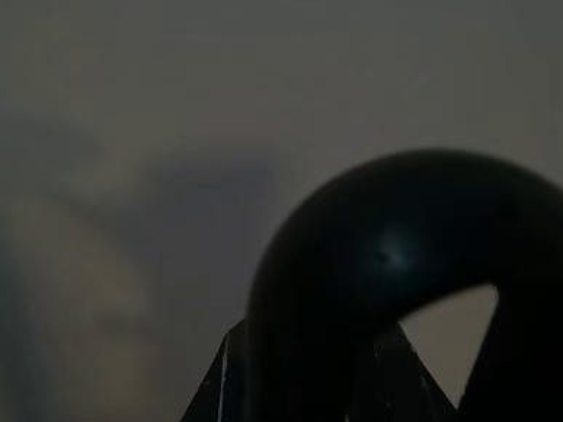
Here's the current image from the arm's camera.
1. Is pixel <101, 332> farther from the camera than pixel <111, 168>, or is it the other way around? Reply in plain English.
Of pixel <101, 332> and pixel <111, 168>, the camera is farther from pixel <101, 332>.
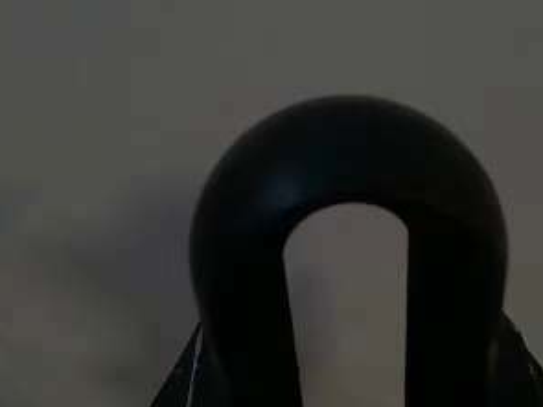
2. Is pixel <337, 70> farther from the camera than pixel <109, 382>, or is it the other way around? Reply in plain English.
Of pixel <337, 70> and pixel <109, 382>, the camera is farther from pixel <109, 382>.
